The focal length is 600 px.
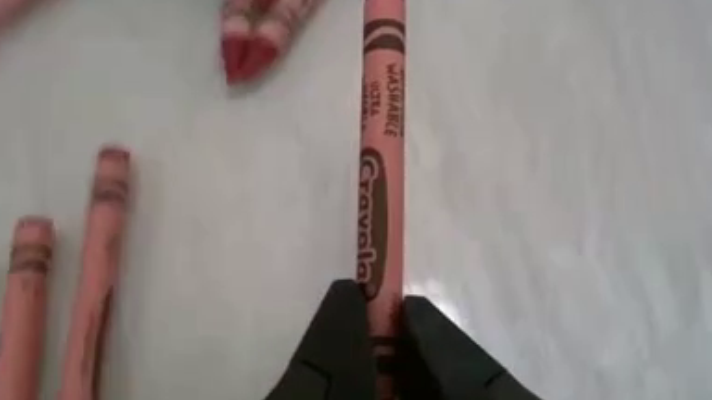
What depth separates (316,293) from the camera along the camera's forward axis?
0.149 metres

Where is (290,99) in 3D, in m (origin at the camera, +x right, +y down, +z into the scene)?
(-0.018, -0.028, 0.167)

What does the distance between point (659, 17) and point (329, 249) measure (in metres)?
0.123

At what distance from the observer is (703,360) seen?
0.150 metres

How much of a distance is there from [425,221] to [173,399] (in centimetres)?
7.6

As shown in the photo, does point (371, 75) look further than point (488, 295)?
No

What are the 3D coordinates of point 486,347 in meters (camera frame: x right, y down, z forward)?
(0.032, 0.036, 0.147)

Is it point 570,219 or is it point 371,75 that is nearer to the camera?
point 371,75

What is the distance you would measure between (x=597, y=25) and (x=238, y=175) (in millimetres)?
115

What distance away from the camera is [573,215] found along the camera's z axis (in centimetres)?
16.1

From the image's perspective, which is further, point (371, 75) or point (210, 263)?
point (210, 263)

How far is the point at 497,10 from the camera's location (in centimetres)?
18.3

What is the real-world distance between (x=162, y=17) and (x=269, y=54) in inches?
1.38

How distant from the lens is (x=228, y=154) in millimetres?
160

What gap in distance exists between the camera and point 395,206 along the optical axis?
0.339ft

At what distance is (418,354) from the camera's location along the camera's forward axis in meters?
0.080

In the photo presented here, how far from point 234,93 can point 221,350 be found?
2.77 inches

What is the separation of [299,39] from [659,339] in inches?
4.89

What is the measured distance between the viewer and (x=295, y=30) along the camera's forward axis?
0.572ft

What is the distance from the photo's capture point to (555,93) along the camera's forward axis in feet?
0.570

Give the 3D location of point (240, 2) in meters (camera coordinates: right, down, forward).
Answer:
(-0.033, -0.055, 0.170)
